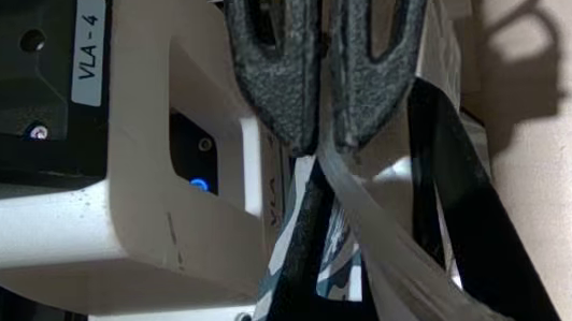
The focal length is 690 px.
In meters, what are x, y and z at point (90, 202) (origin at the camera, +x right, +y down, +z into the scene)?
(-0.064, 0.013, 0.236)

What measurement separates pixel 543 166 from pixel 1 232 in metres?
0.230

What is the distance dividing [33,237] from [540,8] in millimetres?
251

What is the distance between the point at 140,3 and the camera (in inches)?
10.69

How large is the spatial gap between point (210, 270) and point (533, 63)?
18.2 centimetres

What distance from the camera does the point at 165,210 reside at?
0.919 feet

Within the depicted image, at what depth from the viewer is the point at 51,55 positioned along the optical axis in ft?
0.768

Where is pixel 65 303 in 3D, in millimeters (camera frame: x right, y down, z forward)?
(-100, 64, 329)

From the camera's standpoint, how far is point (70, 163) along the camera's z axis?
0.750ft

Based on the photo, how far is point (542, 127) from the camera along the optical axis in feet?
1.058

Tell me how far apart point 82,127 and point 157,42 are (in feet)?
0.217

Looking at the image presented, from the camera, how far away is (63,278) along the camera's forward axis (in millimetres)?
274

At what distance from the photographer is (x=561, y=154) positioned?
0.317 m

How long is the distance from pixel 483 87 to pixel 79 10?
0.195 metres

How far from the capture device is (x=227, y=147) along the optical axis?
43.3 cm

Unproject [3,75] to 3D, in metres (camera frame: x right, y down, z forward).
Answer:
(-0.093, -0.029, 0.235)

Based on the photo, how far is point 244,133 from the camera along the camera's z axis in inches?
16.93
